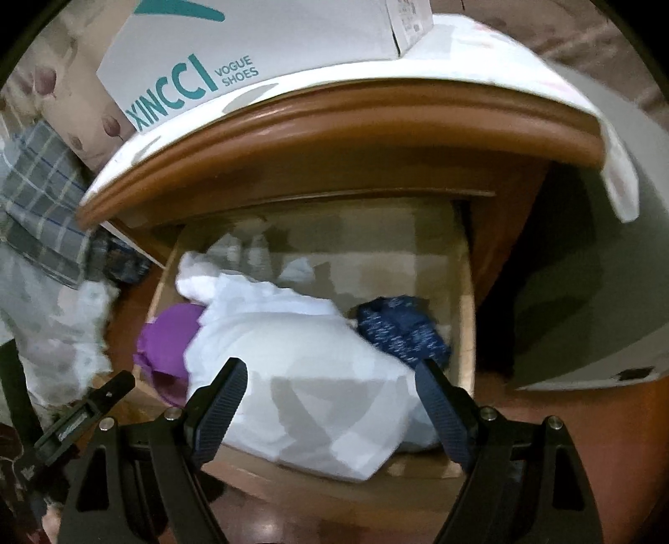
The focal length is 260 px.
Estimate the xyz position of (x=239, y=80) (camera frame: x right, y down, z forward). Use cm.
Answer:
(-5.2, -11.9, 10.6)

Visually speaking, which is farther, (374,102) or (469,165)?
(469,165)

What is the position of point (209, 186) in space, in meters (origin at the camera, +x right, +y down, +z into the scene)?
(-0.094, -0.078, 0.174)

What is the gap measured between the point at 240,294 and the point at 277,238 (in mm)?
156

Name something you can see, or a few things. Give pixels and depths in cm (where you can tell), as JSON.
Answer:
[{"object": "purple garment", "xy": [167, 335]}, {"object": "grey panel", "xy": [594, 293]}, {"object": "dark blue patterned garment", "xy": [402, 329], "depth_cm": 22.1}, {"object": "white XINCCI shoe box", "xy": [251, 55]}, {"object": "large white garment", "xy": [301, 368]}]

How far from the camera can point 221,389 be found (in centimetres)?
8.6

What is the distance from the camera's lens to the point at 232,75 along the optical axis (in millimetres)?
102

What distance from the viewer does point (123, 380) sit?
0.15 meters

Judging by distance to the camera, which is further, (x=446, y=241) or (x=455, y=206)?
(x=446, y=241)

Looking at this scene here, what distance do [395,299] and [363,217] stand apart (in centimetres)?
13.6

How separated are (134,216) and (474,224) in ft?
1.18

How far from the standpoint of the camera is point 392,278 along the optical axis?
0.29 meters

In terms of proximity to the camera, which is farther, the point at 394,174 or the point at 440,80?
the point at 394,174

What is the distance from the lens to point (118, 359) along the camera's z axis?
2.403 feet

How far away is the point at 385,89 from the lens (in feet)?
0.27

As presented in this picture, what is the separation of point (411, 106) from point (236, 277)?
7.73 inches

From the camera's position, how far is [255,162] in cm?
11.6

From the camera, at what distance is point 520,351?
1.057 feet
